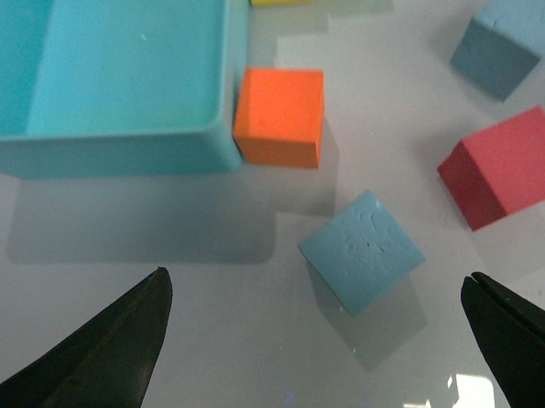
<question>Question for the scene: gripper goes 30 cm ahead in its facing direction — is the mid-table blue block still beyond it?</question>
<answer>no</answer>
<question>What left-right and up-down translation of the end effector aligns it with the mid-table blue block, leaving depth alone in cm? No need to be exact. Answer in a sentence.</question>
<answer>Go 16 cm to the right and 5 cm up.</answer>
